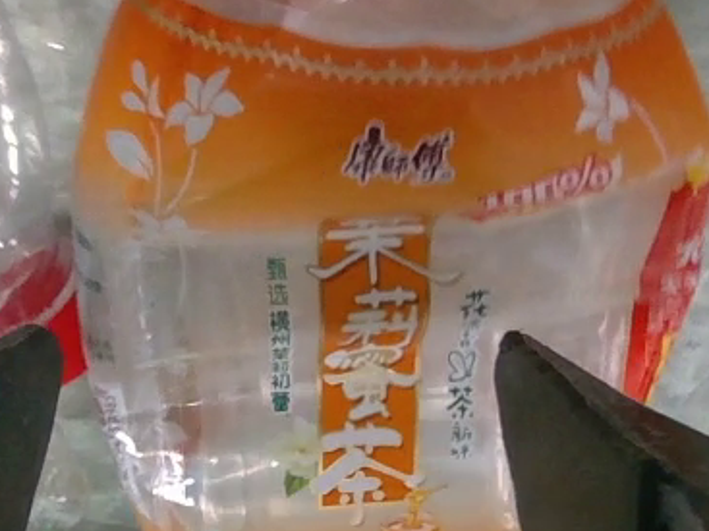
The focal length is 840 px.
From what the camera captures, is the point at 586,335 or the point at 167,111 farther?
the point at 586,335

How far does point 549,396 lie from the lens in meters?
0.121

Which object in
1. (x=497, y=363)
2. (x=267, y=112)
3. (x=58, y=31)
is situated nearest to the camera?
(x=267, y=112)

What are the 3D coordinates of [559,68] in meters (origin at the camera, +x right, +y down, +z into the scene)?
(0.030, -0.029, 0.124)

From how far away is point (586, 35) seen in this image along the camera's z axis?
0.412ft

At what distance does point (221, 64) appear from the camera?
0.119 metres

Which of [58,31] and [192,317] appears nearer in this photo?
[192,317]

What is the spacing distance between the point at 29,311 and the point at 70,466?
8.7 centimetres

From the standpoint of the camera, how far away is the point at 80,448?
24.8 centimetres

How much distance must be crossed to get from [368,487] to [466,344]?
37mm

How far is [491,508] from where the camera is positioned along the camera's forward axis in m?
0.168

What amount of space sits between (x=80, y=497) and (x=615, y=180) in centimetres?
20.1

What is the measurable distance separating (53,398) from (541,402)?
0.274 ft

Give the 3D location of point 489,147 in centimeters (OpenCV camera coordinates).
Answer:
(2.0, -1.7, 12.4)

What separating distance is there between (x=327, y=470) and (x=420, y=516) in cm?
2.3

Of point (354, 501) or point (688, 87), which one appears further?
point (354, 501)

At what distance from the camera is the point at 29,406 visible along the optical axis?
13.2cm

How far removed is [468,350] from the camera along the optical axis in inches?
5.80

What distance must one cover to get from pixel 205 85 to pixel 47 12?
2.84 inches

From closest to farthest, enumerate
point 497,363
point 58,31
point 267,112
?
point 267,112, point 497,363, point 58,31

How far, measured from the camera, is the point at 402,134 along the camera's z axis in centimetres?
12.2

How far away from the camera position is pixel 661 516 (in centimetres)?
8.4

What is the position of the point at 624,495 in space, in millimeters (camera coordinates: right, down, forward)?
(29, 25, 92)
